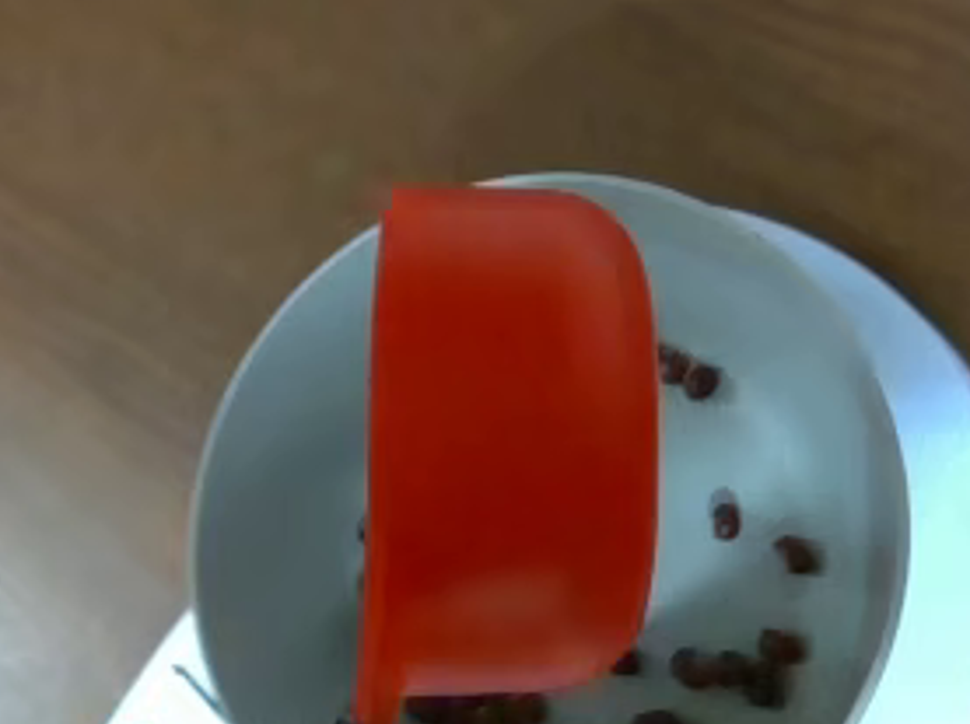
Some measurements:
The distance from the camera to the scoop at (513, 337) comes out to 10.2 centimetres.
The longest visible dimension of the scoop at (513, 337) is 4.8 centimetres.
From the image, the width of the scoop at (513, 337) is estimated at 2.5 centimetres.
